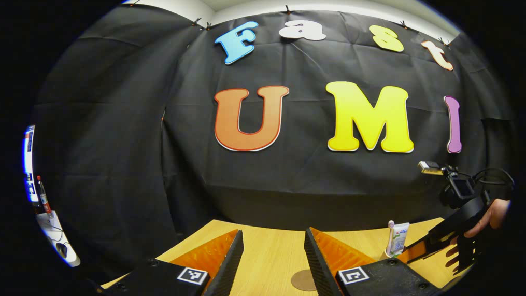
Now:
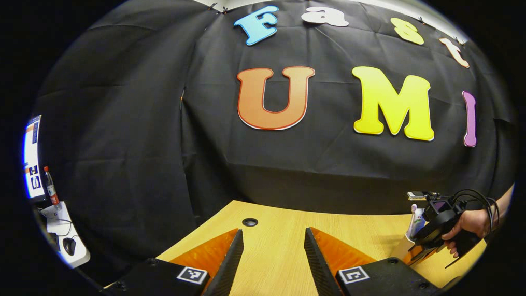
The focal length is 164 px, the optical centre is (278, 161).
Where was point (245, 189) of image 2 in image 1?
[223, 210]
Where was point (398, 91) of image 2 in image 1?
[373, 104]
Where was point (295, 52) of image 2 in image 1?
[270, 70]
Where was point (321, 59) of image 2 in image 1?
[295, 77]
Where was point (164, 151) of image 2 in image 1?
[145, 170]
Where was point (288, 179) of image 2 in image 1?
[264, 198]
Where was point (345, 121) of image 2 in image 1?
[320, 139]
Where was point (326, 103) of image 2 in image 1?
[300, 122]
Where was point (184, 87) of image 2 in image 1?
[165, 107]
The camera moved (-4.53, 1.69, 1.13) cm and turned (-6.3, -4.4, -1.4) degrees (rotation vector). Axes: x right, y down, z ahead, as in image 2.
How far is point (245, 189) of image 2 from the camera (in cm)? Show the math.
Same point in image 1: (223, 210)
Lens distortion: too large to triangulate
Depth by eye: about 62.8 cm
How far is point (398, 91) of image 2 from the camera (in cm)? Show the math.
Same point in image 1: (373, 104)
Lens distortion: too large to triangulate
Depth by eye: about 43.6 cm
